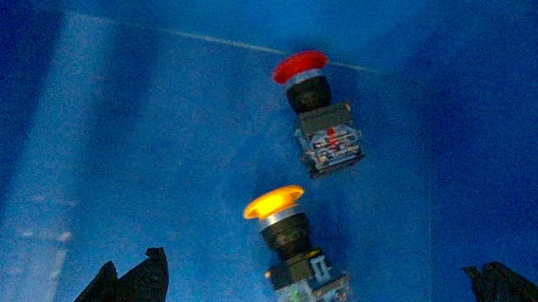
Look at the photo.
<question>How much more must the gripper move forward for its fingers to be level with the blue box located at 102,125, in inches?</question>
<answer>Something like 5.9 inches.</answer>
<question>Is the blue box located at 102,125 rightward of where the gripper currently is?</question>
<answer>nope</answer>
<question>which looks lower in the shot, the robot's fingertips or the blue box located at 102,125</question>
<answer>The robot's fingertips are lower in the shot.</answer>
